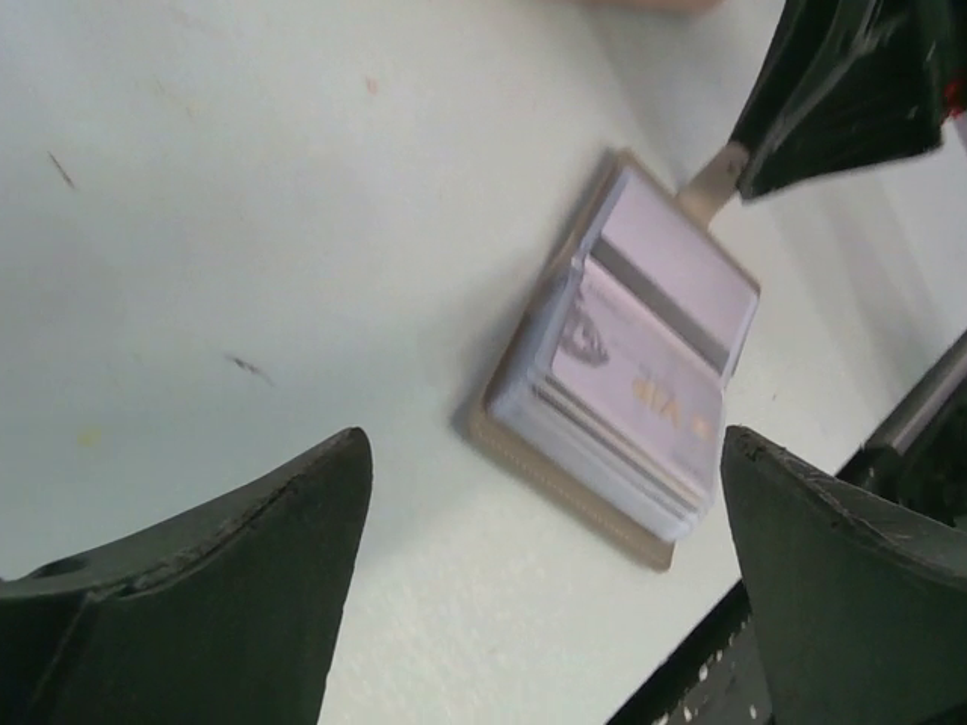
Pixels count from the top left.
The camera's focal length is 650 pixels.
- Quick check: fingertips to the holder at (635, 376), along the approach axis, how far? A rough figure will do.
- About 8 centimeters.
- sideways offset the holder at (635, 376) vs gripper
A rough figure will do.
- 3 centimeters right.
